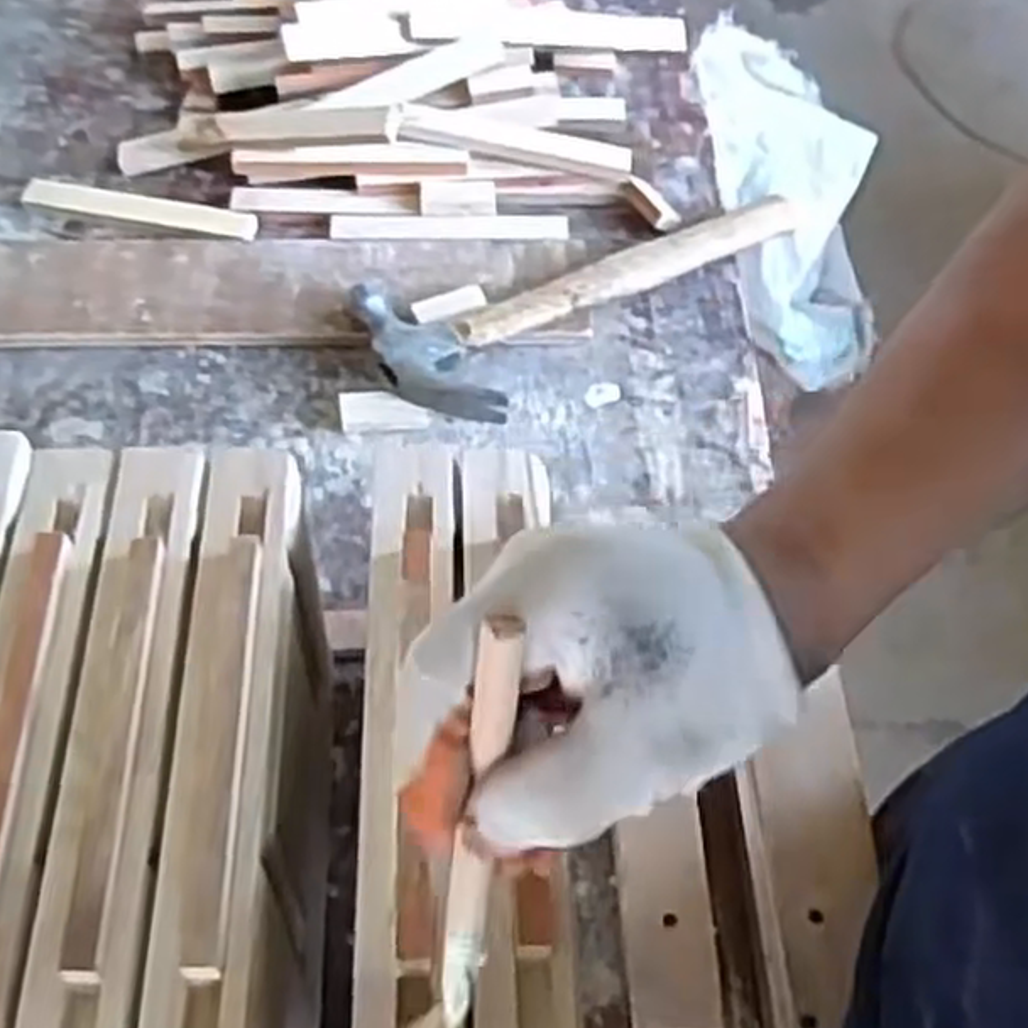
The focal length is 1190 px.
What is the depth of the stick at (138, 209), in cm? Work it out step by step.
Endpoints: (23, 190), (258, 230)
Real span ≈ 17.6 cm
Span in pixels = √((258 − 23)² + (230 − 190)²) = 238 px
Distance = focal length × real span / span in pixels = 1190 × 17.6 / 238 = 88.0 cm
